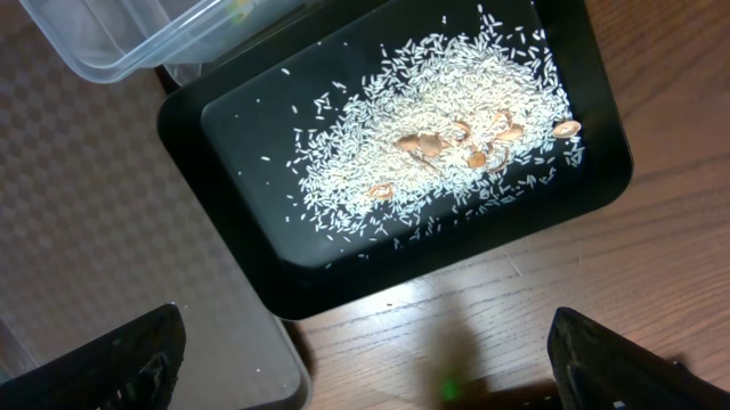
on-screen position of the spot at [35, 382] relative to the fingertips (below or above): Below.
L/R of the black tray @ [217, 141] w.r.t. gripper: Left.
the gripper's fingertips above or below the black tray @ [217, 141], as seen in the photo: Below.
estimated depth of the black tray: 28.7 centimeters.
